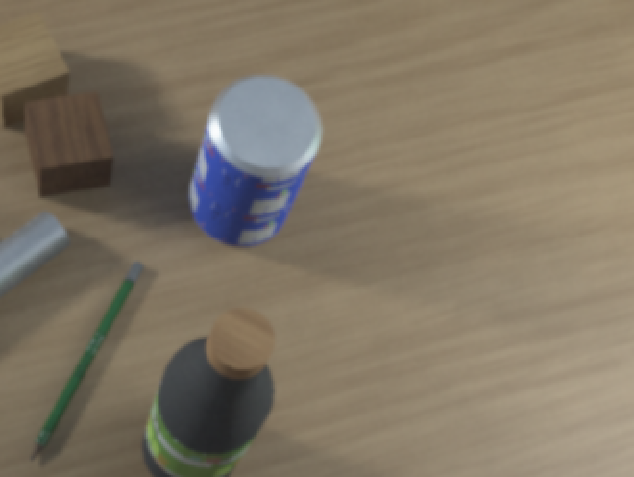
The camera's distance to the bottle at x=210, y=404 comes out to 67.4 cm.
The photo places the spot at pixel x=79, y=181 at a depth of 87.0 cm.
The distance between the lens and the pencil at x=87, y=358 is 83.8 cm.
